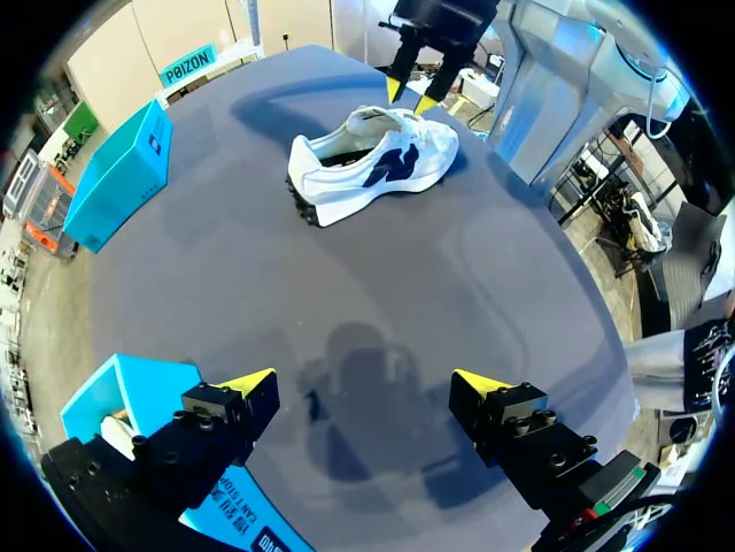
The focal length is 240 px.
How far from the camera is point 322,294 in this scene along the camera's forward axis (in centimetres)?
29.9

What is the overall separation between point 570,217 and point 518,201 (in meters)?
1.064

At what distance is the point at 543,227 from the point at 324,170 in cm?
37.7

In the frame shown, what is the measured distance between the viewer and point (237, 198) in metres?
0.352

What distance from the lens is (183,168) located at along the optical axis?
38.9 cm

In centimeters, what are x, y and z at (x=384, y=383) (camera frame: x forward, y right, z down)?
(26.4, 2.1, 11.8)

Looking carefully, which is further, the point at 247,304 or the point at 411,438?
the point at 247,304

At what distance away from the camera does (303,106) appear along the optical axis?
447 millimetres

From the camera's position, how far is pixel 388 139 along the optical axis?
255mm

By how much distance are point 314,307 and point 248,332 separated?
0.306ft

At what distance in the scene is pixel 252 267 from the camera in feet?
1.018

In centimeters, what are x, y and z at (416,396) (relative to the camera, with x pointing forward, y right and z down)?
(25.9, 5.9, 13.4)

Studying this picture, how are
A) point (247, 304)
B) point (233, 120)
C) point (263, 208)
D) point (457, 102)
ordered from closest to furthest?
point (247, 304) < point (263, 208) < point (233, 120) < point (457, 102)

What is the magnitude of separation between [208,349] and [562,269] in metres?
0.562

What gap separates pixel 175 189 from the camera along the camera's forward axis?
0.368 meters

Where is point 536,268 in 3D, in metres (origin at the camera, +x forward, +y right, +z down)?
(0.315, 0.271, -0.021)

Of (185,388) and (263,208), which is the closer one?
(185,388)

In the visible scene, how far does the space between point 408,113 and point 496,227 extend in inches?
8.59

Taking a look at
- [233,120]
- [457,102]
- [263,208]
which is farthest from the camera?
[457,102]

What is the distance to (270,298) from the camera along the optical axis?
0.296 meters

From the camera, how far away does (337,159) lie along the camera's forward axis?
12.34 inches

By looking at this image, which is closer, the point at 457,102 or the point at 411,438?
the point at 411,438

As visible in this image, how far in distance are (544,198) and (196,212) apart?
110.3 centimetres
